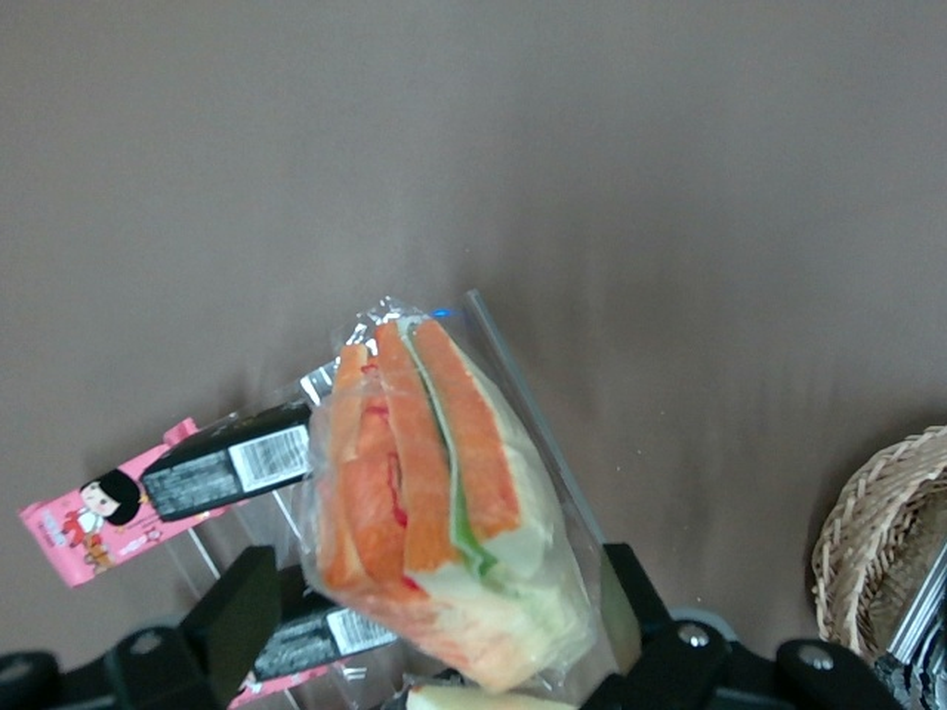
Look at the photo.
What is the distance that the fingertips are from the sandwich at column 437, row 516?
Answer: Approx. 3.4 centimeters.
